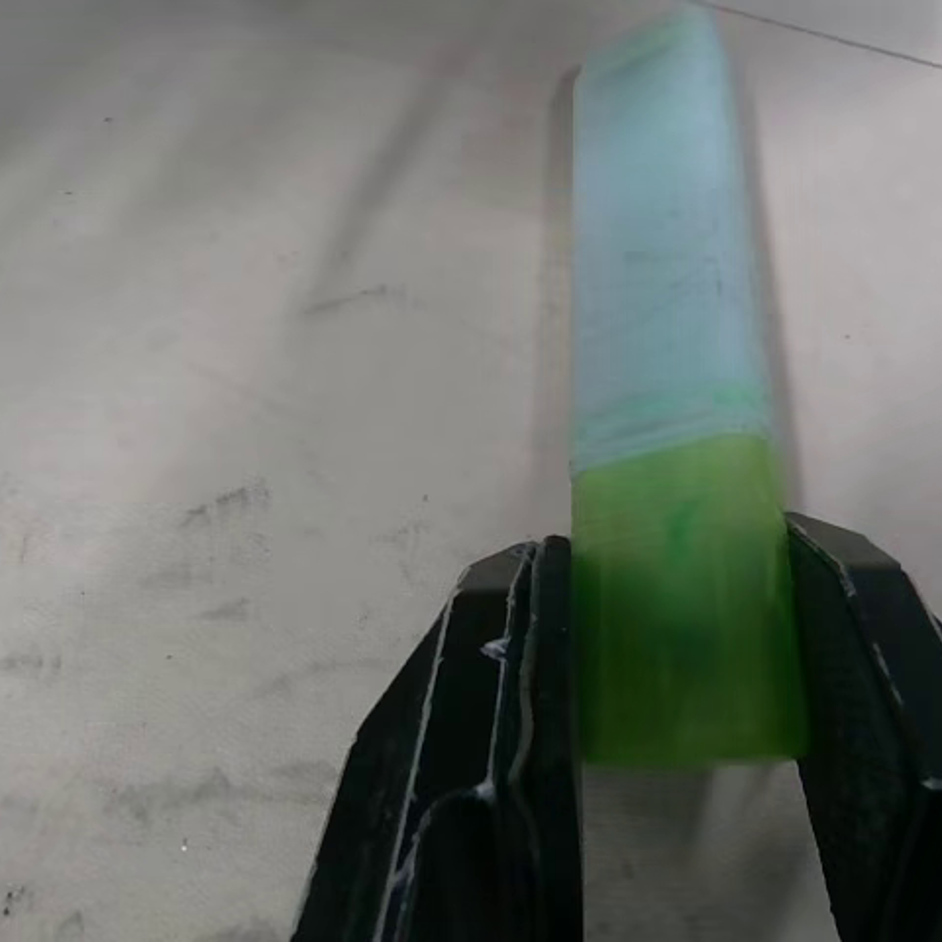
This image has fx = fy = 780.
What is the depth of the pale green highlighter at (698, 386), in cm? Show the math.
True span ≈ 2.5 cm
Opposite edges: (573, 398), (770, 380)
Span in the image = √((770 − 573)² + (398 − 380)²) = 198 px
Depth = focal length × true span ÷ span in the image = 780 × 2.5 ÷ 198 = 9.8 cm
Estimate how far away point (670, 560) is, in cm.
8.6
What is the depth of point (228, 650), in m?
0.107
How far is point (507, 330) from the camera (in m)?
0.128
